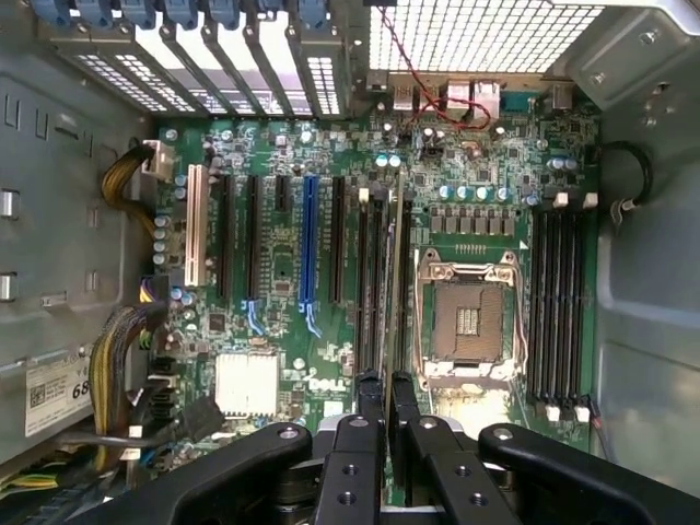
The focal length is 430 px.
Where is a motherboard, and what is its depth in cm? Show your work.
Position in the image: (326, 252)
Endpoints: (168, 280), (594, 270)
Apparent size = sqrt((594 - 168)^2 + (280 - 270)^2) = 426 px
Physical size ≈ 30.8 cm
Distance from the camera = focal length * physical size / apparent size = 430 * 30.8 / 426 = 31.1 cm
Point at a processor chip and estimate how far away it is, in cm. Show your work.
Position in the image: (467, 333)
Endpoints: (467, 284), (467, 363)
Apparent size = 363 - 284 = 79 px
Physical size ≈ 5.6 cm
Distance from the camera = focal length * physical size / apparent size = 430 * 5.6 / 79 = 30.5 cm
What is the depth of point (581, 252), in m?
0.304
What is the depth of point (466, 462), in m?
0.089
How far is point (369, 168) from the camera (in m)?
0.312
